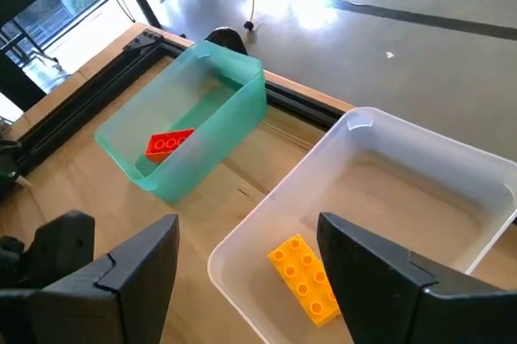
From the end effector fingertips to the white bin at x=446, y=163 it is 19.7 centimetres.
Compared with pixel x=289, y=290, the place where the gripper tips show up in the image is higher.
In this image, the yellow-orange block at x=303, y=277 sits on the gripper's right.
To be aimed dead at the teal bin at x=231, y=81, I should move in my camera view up.
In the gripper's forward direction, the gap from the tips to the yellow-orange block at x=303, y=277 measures 9.9 centimetres.
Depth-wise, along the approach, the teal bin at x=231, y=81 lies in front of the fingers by 33.2 centimetres.
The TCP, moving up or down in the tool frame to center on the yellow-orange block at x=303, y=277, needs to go 10.4 centimetres down.
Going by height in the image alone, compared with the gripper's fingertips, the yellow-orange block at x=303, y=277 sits lower.
